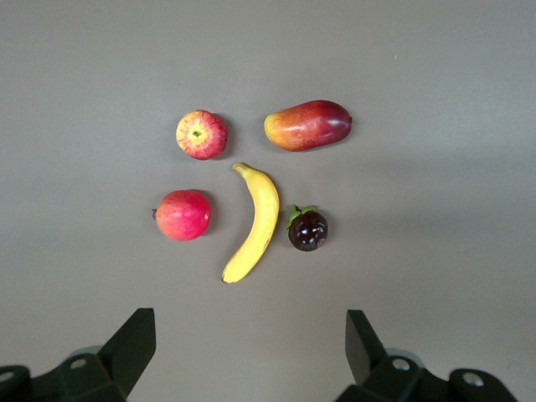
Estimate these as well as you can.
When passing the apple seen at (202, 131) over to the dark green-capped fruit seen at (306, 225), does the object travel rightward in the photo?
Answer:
yes
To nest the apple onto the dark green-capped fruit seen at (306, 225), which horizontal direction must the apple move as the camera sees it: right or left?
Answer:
right
